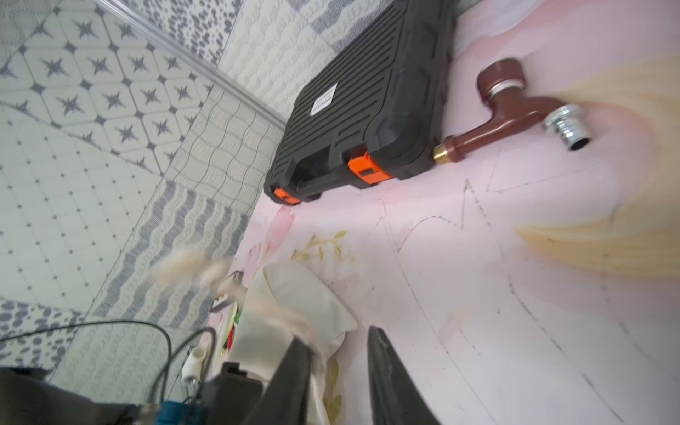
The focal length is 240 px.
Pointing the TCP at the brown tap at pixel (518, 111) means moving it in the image up.
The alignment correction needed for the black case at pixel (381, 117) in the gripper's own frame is 4.6cm right and 5.4cm up.
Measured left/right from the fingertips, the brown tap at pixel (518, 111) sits 15.5cm right.
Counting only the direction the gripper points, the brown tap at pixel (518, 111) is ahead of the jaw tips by 15.8cm.
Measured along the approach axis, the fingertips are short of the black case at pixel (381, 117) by 21.1cm.
